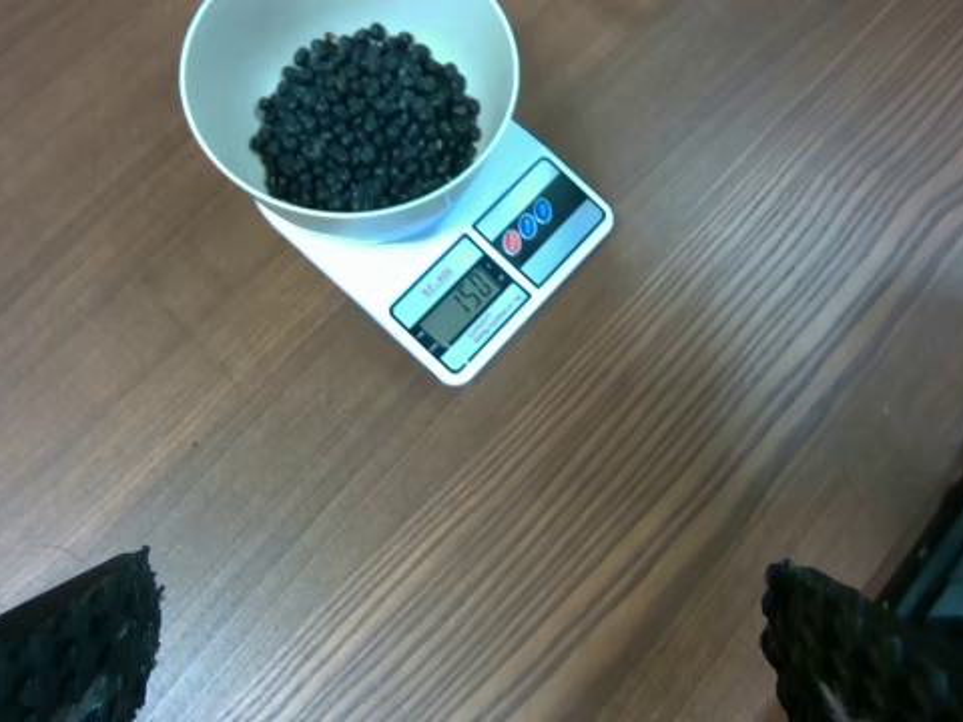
| the bowl located at (247, 33) side relative to gripper (left/right) | Left. |
| the display located at (458, 309) from gripper fingertips | 12 in. |
| the bowl located at (247, 33) depth along approach from fingertips | 13 in. |
